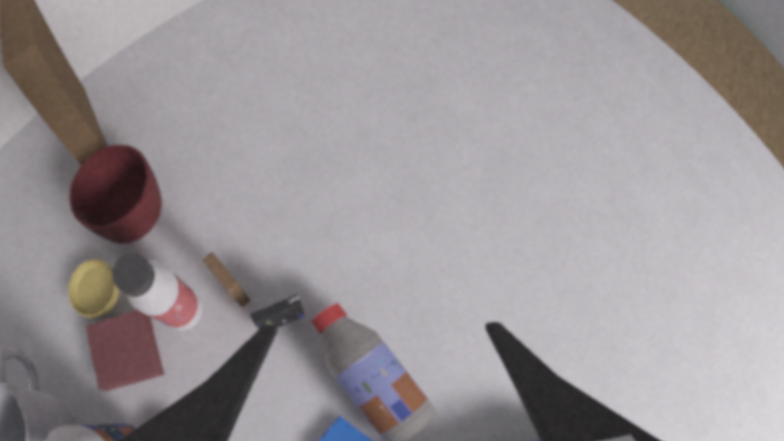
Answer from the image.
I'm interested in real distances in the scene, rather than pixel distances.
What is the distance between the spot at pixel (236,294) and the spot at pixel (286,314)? 1.8 inches
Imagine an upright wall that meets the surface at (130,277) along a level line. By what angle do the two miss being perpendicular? 0 deg
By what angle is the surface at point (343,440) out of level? 0 deg
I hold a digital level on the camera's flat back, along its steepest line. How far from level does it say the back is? 25 deg
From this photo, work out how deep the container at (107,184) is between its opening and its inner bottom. 2.0 inches
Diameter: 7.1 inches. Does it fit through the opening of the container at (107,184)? no
